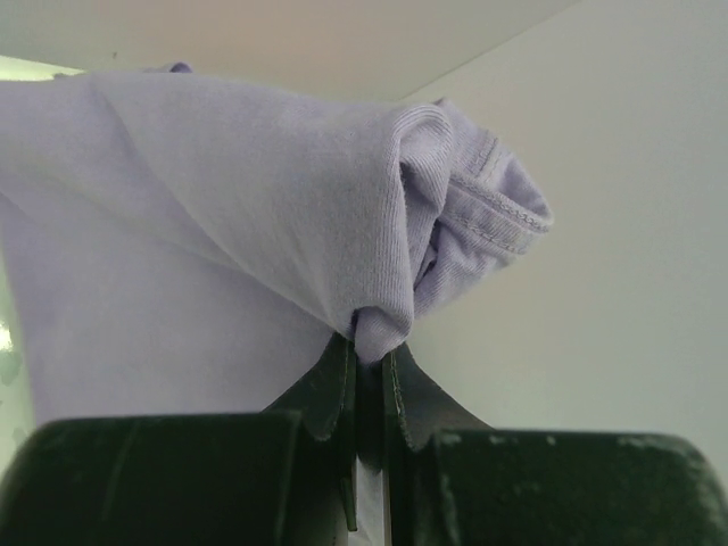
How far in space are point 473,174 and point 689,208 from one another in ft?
0.933

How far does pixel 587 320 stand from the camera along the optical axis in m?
0.370

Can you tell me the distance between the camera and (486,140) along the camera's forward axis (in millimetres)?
113

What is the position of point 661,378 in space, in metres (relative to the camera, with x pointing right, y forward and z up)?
(0.218, 0.335, -0.074)

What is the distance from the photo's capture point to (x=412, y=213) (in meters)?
0.108

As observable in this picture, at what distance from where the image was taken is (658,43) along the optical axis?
0.315 metres

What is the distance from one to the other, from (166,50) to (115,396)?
0.800 ft

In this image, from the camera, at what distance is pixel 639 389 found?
1.138ft

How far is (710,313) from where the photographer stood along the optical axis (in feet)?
1.018

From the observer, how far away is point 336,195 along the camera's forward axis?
0.340ft

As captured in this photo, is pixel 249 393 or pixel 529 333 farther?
pixel 529 333

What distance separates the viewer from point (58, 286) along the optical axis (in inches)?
7.31

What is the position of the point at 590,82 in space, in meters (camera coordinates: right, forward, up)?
(0.172, 0.350, 0.156)

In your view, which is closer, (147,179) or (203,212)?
(203,212)

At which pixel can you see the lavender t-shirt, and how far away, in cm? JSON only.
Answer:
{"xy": [217, 215], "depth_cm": 13.8}

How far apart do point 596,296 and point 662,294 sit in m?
0.047

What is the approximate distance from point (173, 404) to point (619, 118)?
358 millimetres

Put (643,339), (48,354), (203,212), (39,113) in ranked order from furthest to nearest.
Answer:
(643,339) > (48,354) > (39,113) > (203,212)
